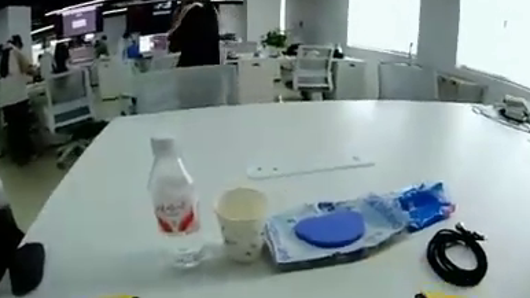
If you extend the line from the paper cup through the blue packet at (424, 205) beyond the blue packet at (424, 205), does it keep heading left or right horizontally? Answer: Right.
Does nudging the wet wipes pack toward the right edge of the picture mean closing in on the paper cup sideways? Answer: No.
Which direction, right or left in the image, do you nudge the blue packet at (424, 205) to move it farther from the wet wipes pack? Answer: Right.
